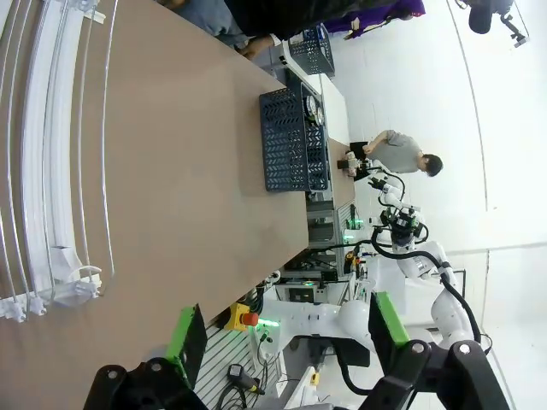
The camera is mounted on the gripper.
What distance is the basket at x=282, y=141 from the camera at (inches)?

Approx. 32.0 in.

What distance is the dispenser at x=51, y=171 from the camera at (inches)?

Approx. 11.2 in.

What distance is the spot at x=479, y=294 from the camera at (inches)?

Approx. 135.4 in.

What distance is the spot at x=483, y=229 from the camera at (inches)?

Approx. 134.2 in.

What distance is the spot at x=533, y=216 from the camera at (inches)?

Approx. 120.9 in.

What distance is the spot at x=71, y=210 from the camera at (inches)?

Approx. 12.2 in.

